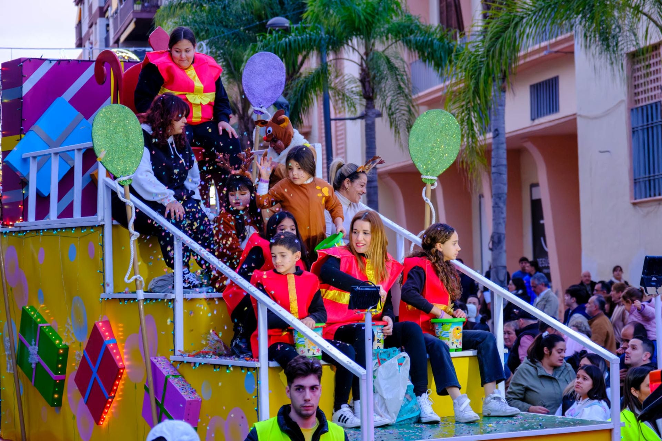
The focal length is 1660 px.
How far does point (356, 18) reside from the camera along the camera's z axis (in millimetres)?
31357

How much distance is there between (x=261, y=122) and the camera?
14.8 metres

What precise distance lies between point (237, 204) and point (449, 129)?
2.05m

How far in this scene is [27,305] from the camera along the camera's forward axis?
50.7ft

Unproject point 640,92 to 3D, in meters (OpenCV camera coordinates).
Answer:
(4.99, -2.07, 26.76)

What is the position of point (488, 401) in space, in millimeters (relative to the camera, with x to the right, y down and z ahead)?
(1102, 1274, 11655)

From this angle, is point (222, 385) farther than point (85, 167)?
No

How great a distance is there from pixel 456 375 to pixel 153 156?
3120mm

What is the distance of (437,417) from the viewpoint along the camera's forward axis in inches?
439

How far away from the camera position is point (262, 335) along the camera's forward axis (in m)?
10.2

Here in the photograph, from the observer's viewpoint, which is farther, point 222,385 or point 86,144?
point 86,144

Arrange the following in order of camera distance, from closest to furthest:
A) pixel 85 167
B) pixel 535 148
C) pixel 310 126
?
pixel 85 167 → pixel 535 148 → pixel 310 126

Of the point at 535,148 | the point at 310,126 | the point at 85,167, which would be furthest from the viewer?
the point at 310,126

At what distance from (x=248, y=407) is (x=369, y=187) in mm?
24962

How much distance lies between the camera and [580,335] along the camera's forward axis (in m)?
11.2

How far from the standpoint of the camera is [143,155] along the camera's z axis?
512 inches

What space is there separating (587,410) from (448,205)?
29.5m

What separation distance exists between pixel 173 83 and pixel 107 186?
55.6 inches

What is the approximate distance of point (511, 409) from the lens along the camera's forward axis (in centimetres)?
1155

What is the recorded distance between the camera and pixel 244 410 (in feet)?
34.3

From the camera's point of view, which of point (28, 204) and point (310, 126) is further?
point (310, 126)

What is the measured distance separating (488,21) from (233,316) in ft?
36.8

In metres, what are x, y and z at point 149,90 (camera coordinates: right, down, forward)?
(-1.54, -1.10, 14.09)
